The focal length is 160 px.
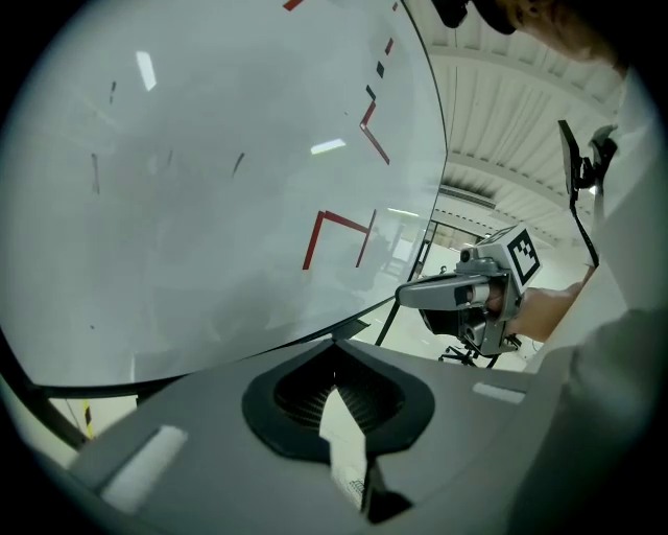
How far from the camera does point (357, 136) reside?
0.188 meters

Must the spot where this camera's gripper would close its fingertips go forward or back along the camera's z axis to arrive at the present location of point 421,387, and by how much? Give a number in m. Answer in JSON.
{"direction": "back", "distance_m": 0.064}

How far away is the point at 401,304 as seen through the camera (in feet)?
0.575

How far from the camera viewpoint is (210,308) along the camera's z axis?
0.432 ft

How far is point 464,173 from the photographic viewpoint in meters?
2.262

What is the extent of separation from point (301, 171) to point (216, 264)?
4.99 inches

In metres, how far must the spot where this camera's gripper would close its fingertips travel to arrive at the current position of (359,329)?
0.308

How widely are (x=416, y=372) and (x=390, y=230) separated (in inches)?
15.36

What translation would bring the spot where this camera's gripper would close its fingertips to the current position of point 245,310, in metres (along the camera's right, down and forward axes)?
(-0.111, -0.001, 0.056)

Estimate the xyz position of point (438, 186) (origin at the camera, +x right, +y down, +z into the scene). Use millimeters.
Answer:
(596, -453, 748)

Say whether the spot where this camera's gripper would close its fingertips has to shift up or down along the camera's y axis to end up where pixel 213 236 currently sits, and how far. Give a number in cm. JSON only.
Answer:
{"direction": "up", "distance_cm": 7.8}

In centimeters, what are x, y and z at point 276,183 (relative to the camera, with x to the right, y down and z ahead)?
(-5.7, -8.1, 13.9)

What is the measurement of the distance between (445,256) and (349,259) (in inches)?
220.91

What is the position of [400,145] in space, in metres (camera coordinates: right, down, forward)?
(0.145, -0.265, 0.284)

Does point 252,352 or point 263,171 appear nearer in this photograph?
point 263,171

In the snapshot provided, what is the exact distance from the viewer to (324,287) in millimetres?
267

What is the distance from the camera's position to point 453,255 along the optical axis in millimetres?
4407

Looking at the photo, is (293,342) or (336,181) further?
(293,342)

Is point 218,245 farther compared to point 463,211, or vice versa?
point 463,211

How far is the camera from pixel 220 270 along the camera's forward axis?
130 mm

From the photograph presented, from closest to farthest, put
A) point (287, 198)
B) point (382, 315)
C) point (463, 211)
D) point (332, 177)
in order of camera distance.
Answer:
point (287, 198) < point (332, 177) < point (382, 315) < point (463, 211)

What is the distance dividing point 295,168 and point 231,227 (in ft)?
0.287

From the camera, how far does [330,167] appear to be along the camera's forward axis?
179mm

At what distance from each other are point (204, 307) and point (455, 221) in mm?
5775

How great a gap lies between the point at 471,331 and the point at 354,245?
0.232 m

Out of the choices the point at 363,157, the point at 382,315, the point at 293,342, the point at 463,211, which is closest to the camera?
the point at 363,157

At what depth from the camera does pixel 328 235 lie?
22.5cm
